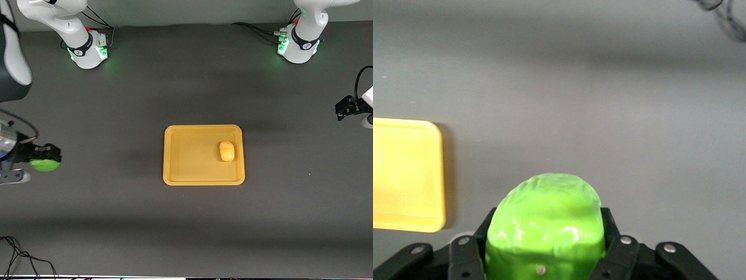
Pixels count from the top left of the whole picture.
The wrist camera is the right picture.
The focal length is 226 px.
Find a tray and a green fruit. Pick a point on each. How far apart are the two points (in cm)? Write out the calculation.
Tray: at (408, 175), depth ≈ 53.0 cm
Green fruit: at (544, 224), depth ≈ 10.3 cm
Offset across the image ≈ 35.8 cm
Depth offset = 53.0 − 10.3 = 42.7 cm
Total distance = √(offset across the image² + depth offset²) = √(35.8² + 42.7²) = 55.7 cm
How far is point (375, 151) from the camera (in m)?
0.523
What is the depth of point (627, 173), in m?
0.508
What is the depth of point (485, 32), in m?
0.466
